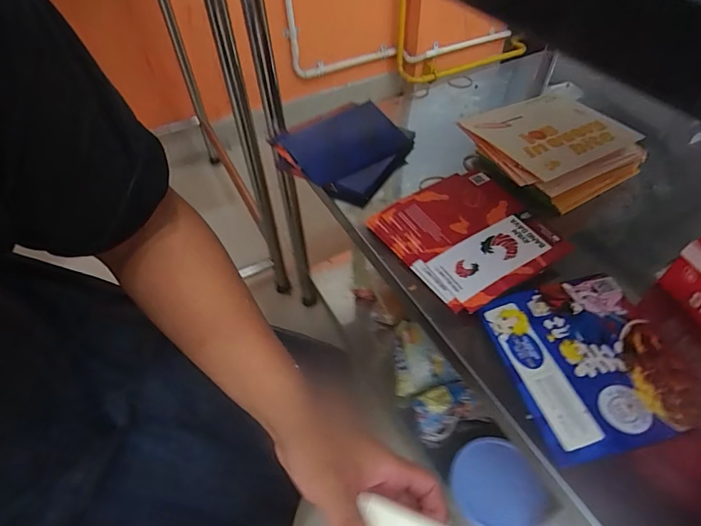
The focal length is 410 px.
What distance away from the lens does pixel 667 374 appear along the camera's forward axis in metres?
0.39

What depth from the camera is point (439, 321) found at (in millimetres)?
470

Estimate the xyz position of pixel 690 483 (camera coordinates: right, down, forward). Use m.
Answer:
(0.435, 0.282, 0.526)

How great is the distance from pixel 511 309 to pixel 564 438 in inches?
5.34

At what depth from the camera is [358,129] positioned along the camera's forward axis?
670 millimetres

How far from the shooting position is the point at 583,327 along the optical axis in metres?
0.43

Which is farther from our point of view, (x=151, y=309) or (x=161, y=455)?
(x=161, y=455)

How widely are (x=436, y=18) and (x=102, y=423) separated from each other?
4.862ft

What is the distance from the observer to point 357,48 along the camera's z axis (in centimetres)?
172.8

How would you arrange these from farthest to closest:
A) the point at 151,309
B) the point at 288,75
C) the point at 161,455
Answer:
the point at 288,75
the point at 161,455
the point at 151,309

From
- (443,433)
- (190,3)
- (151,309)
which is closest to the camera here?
(151,309)

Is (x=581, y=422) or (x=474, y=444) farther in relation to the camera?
(x=474, y=444)

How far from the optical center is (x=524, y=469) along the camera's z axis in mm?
597

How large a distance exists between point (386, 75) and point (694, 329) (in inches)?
55.31

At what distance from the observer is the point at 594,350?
1.352 ft

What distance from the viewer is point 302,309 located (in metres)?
1.06

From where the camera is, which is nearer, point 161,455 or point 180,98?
point 161,455

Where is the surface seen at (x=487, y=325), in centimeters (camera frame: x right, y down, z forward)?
(14.9, 6.8, 45.0)

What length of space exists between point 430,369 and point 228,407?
372 millimetres

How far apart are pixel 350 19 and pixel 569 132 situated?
52.52 inches

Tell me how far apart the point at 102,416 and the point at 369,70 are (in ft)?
4.88

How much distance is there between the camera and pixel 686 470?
0.54 metres

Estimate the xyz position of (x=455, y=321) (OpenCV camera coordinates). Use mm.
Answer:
(118, 66, 464)
